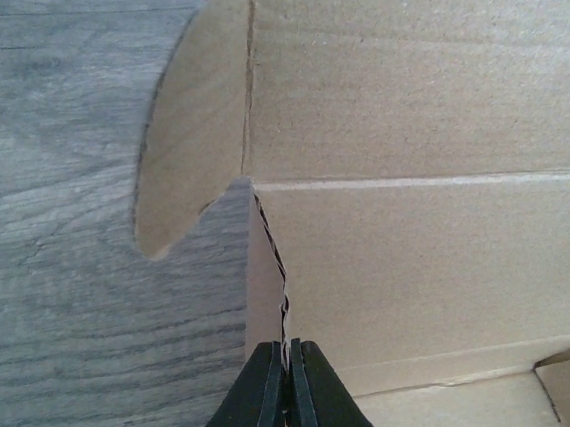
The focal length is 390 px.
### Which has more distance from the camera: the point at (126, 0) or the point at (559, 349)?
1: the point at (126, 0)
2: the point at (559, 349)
1

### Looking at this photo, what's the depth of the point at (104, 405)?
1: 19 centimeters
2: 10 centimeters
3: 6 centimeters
1

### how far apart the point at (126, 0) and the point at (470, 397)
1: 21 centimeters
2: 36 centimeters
2

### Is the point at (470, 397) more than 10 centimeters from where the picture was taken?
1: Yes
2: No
1

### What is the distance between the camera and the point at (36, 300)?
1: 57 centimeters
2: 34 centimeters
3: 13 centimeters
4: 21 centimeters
4

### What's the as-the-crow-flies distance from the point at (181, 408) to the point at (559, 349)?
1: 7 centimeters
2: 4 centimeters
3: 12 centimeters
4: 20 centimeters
4

